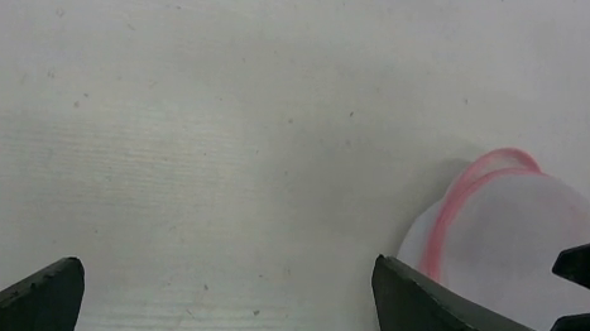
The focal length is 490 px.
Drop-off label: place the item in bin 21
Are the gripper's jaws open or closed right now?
They look open.
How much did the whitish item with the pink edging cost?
The photo can't show what it cost, so I can't tell.
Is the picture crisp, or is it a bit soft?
It is a bit soft and blurry, with fairly dull lighting.
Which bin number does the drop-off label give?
Bin 21
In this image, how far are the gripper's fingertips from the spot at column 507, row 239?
28.5 cm.
